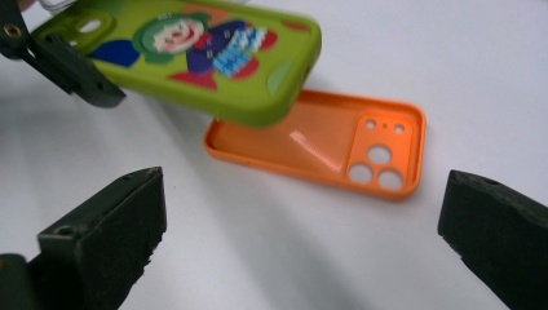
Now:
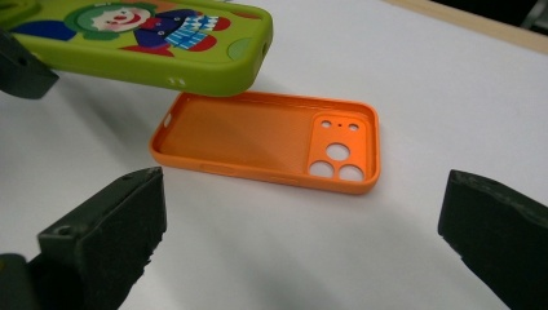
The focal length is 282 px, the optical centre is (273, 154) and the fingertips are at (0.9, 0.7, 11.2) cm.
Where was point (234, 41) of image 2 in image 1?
[276, 66]
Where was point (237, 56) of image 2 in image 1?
[274, 89]
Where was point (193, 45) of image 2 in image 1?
[236, 73]
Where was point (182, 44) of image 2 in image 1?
[226, 71]
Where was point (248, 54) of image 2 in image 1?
[285, 87]
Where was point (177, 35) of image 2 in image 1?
[224, 59]
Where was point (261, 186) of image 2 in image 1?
[301, 185]
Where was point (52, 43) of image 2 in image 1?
[118, 71]
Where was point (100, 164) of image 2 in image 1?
[164, 153]
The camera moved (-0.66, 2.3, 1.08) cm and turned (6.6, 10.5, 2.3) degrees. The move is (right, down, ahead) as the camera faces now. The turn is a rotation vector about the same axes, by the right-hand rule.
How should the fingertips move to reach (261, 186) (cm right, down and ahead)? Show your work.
Same point in image 1: (301, 185)
Lens distortion: small
With the camera's turn undone = (301, 185) rotated by (-6.6, -10.5, -2.3) degrees = (251, 218)
Disparity in y = 218 - 186 = 32 px
Pixels from centre = 218 - 154 = 64 px
Depth = (focal length * move down - pixels from centre * move ahead) / disparity = (282 * 2.3 - 64 * 1.08) / 32 = (648.6 - 69.12) / 32 = 579.48 / 32 = 18.1 cm
Right of the camera = (x - centre x) * depth / focal length = (261 - 273) * 18.1 / 282 = -0.8 cm
Down from the camera = (y - centre y) * depth / focal length = (186 - 154) * 18.1 / 282 = 2.1 cm
Offset = (right, down, depth) - fingertips = (-0.8, 2.1, 18.1) - (0.9, 0.7, 11.2) = (-1.7, 1.4, 6.9) cm
Is that point where the fingertips would close? no
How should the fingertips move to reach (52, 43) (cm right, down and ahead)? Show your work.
Same point in image 1: (118, 71)
Lens distortion: small
With the camera's turn undone = (118, 71) rotated by (-6.6, -10.5, -2.3) degrees = (45, 105)
Disparity in y = 105 - 43 = 62 px
Pixels from centre = 105 - 154 = -49 px
Depth = (focal length * move down - pixels from centre * move ahead) / disparity = (282 * 2.3 - (-49) * 1.08) / 62 = (648.6 - (-52.92)) / 62 = 701.52 / 62 = 11.3 cm
Right of the camera ~ -9.0 cm
Down from the camera ~ -4.5 cm
Offset = (right, down, depth) - fingertips = (-9.0, -4.5, 11.3) - (0.9, 0.7, 11.2) = (-9.9, -5.2, 0.1) cm
Is that point where the fingertips would close? no
